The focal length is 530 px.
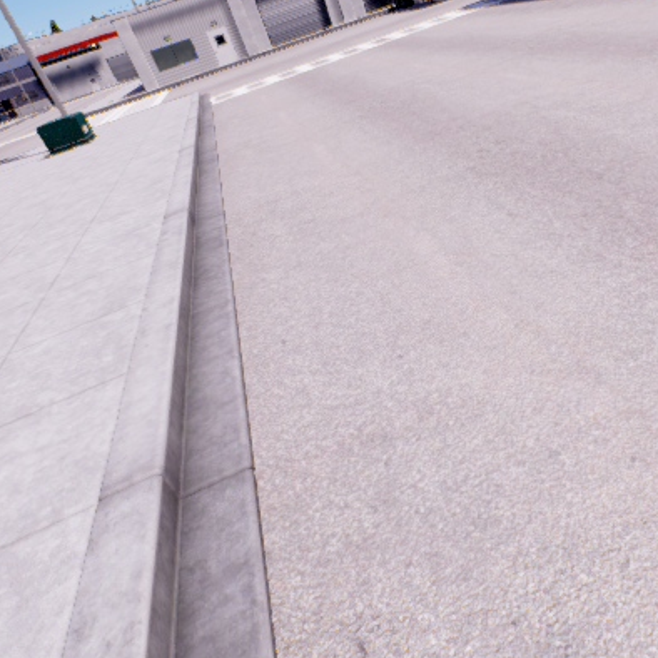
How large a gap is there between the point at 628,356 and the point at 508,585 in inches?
55.5

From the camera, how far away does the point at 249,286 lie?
5258 mm

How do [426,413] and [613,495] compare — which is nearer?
[613,495]

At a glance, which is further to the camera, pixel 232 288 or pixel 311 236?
pixel 311 236

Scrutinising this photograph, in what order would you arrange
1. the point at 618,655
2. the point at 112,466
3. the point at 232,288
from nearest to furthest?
the point at 618,655 → the point at 112,466 → the point at 232,288

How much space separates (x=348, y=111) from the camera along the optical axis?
11.0 metres

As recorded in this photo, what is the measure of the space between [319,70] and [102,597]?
19.6 meters

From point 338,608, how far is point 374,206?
14.4 ft

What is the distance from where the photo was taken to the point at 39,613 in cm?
257

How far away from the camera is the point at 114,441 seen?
11.1 ft

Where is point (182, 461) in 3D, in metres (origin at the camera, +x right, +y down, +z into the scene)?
(-0.82, 0.75, 3.35)

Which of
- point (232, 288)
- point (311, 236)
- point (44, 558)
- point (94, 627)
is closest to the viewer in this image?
point (94, 627)

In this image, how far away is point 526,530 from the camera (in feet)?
7.39

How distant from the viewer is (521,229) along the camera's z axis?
4291 millimetres

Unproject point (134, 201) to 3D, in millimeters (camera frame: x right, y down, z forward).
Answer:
(-3078, -2109, 8886)

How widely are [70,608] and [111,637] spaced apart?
332mm

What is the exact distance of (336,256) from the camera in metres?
5.14

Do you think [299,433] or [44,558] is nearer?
[44,558]

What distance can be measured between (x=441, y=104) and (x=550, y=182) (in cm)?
472

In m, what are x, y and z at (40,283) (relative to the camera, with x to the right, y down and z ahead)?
(-3.33, -0.59, 6.72)

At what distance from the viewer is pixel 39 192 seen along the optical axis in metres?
12.9

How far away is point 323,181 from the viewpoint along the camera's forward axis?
733 centimetres

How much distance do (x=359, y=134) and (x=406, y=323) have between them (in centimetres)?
609
